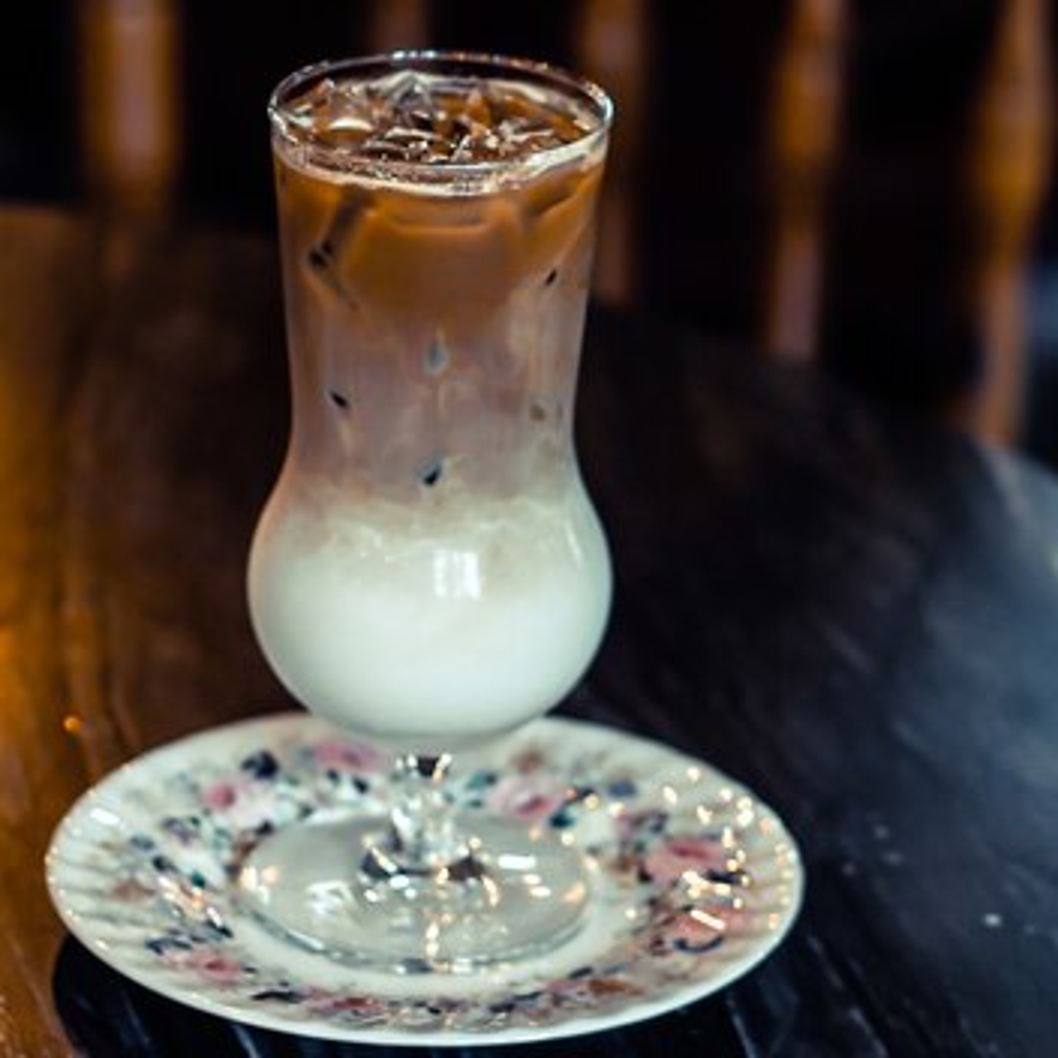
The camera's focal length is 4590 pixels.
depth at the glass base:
94.0 centimetres
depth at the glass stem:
95.7 centimetres
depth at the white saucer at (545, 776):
100.1 centimetres
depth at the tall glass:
92.8 centimetres
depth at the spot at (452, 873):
95.0 centimetres
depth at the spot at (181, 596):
106.1 centimetres
